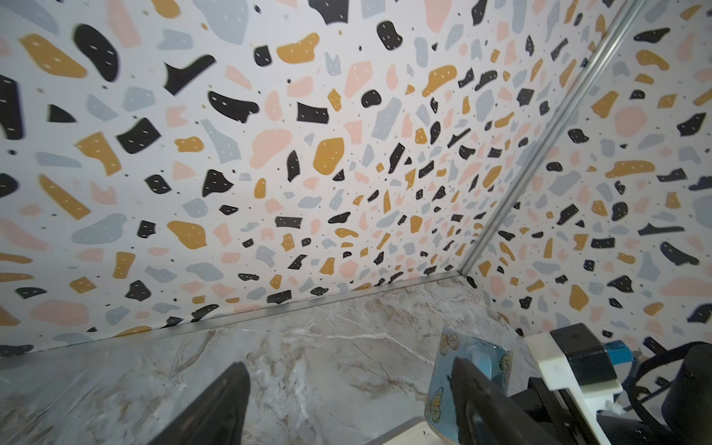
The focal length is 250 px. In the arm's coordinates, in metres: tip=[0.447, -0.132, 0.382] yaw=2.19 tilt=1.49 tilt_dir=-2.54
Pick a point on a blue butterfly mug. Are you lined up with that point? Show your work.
Blue butterfly mug: pixel (441, 373)
Spot straight below the gripper: below the image
Error right in the image ≈ 0.164 m
Error up in the image ≈ 0.125 m
Image right, in the arm's axes = (cos(yaw), sin(yaw)) = (cos(2.19), sin(2.19)) = (-0.580, 0.814)
Image up, in the arm's axes = (-sin(yaw), cos(yaw)) = (-0.814, -0.580)
Move = error right · image right + error up · image up = 0.164 · (-0.580, 0.814) + 0.125 · (-0.814, -0.580) = (-0.197, 0.061) m
New position = tip + move = (0.447, -0.132) + (-0.197, 0.061) = (0.250, -0.071) m
Distance to move = √((-0.197)² + 0.061²) = 0.206 m
Lined up (within 0.02 m)? 0.206 ≥ 0.02, so no
